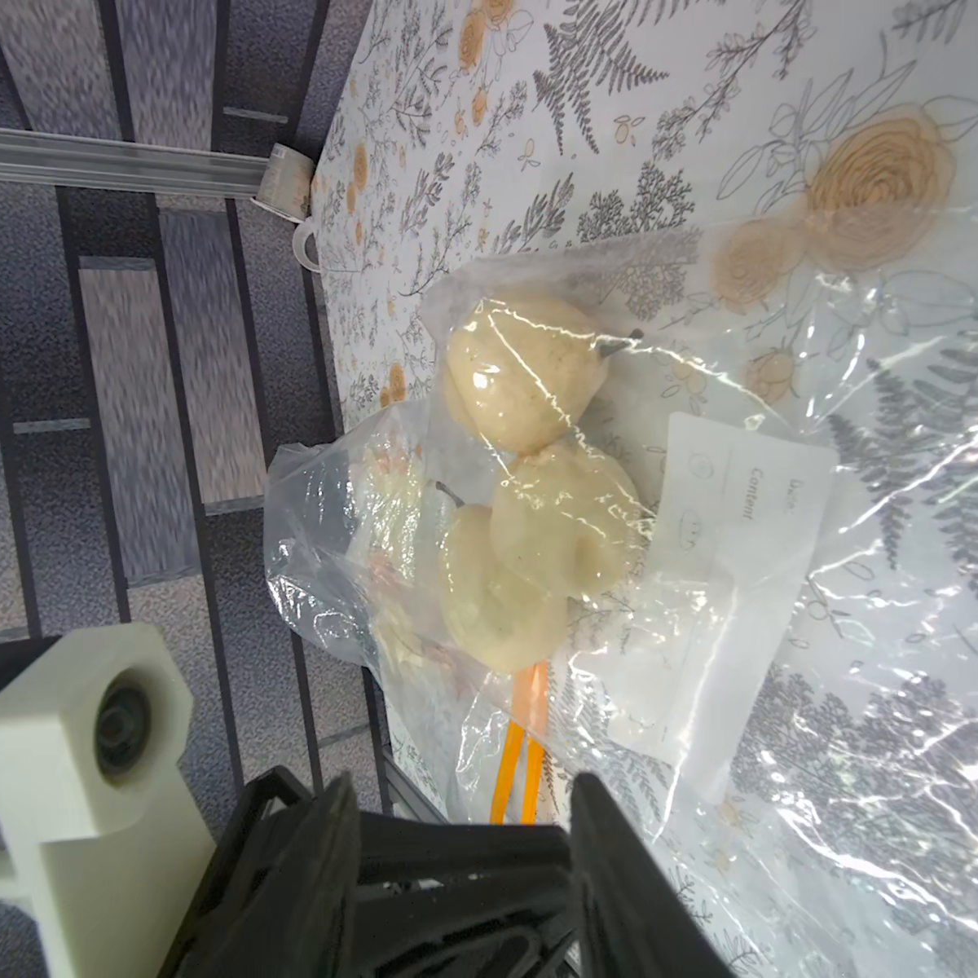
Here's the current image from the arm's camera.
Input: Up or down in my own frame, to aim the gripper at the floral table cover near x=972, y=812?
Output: Down
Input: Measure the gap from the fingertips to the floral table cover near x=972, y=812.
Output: Approx. 17.2 centimeters
